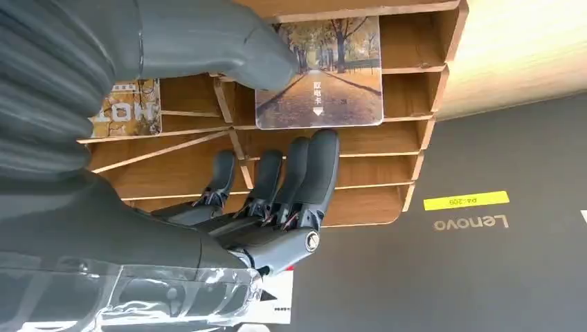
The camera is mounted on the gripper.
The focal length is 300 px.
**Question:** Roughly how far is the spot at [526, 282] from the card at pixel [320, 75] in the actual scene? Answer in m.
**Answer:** ~0.241 m

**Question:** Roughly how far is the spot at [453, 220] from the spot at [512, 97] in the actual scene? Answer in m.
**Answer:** ~0.142 m

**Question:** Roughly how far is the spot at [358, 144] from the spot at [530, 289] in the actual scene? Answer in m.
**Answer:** ~0.188 m

